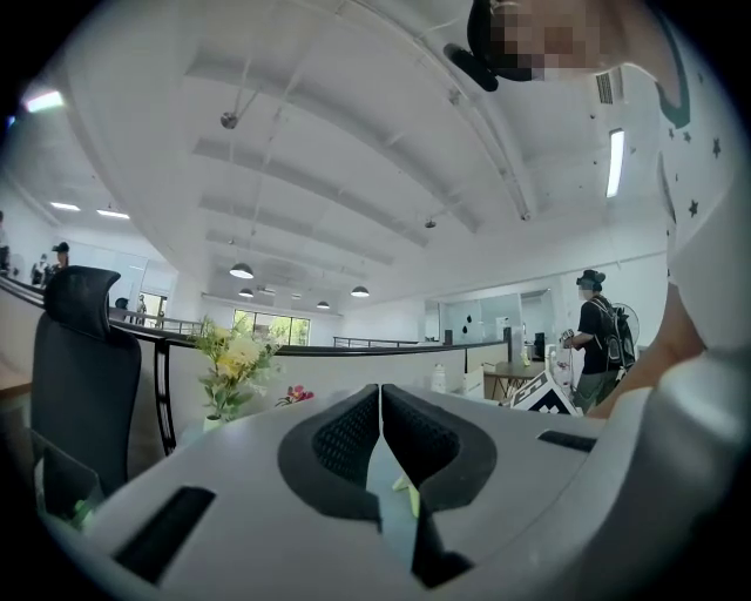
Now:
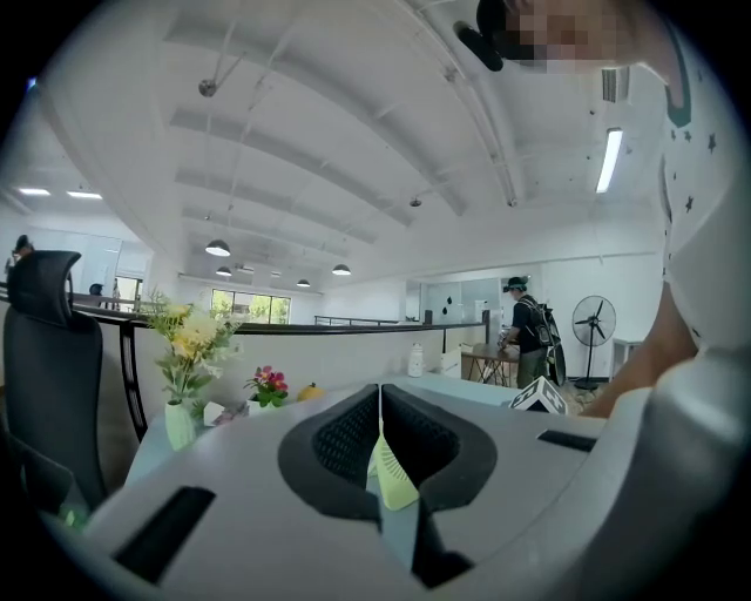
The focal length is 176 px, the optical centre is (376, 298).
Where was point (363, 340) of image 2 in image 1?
[386, 362]
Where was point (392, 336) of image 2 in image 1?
[413, 357]
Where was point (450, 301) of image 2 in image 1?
[469, 319]
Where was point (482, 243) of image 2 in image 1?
[499, 259]
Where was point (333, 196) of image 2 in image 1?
[351, 221]
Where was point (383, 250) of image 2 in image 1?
[400, 271]
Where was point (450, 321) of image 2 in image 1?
[470, 340]
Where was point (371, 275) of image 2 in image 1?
[389, 296]
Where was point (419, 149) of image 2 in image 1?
[430, 172]
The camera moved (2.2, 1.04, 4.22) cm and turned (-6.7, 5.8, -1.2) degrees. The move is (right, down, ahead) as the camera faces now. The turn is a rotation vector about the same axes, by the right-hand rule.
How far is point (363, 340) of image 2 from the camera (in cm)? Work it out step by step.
In image 1: (386, 362)
Lens distortion: small
Corrected for the turn = (386, 362) rotated by (6.7, -5.8, 1.2) degrees = (367, 340)
Shift in x = 367 − 363 = 4 px, too small to triangulate
Estimated depth ≈ 81.9 cm
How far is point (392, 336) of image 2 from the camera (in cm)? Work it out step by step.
In image 1: (413, 357)
Lens distortion: small
Corrected for the turn = (413, 357) rotated by (6.7, -5.8, 1.2) degrees = (393, 335)
Shift in x = 393 − 392 = 1 px, too small to triangulate
Estimated depth ≈ 96.7 cm
